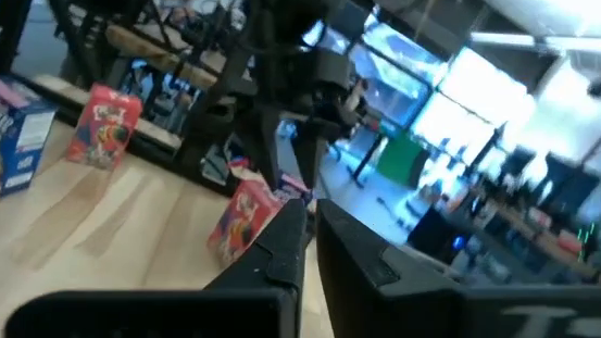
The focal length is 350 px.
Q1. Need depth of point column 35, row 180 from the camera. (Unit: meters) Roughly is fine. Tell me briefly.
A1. About 0.5m from the camera.

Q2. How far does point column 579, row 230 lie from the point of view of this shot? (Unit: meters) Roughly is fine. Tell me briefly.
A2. Roughly 3.2m.

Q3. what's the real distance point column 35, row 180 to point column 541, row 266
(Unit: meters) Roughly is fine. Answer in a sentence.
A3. The distance is about 3.7m.

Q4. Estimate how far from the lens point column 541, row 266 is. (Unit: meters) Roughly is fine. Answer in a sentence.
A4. It's roughly 3.1m from the lens.

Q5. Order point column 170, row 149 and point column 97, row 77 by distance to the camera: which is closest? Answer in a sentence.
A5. Point column 97, row 77 is closer to the camera.

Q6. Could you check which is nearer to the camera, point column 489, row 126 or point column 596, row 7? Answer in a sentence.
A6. Point column 596, row 7 is nearer.

